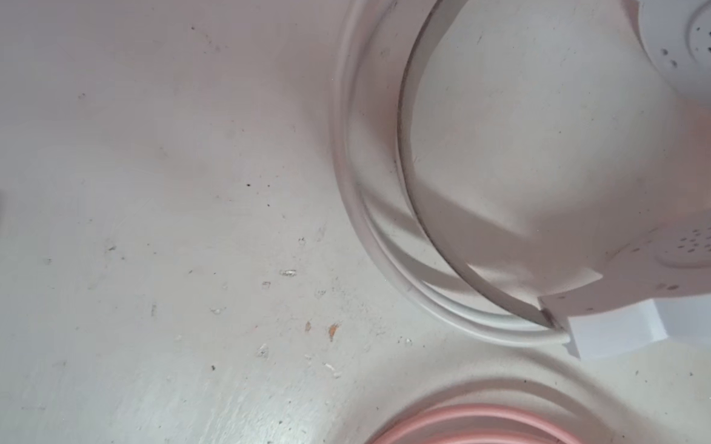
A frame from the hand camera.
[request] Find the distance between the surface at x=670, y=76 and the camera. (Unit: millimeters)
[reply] ~217 mm.
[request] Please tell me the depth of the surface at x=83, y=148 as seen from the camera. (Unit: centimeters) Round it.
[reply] ~19 cm.
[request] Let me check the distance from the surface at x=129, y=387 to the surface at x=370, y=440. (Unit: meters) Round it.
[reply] ~0.12 m.
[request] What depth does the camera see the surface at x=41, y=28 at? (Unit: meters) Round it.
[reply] ~0.19 m.
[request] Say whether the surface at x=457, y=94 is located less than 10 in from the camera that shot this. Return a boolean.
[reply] True
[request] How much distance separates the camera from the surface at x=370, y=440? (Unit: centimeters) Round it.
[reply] ~20 cm.
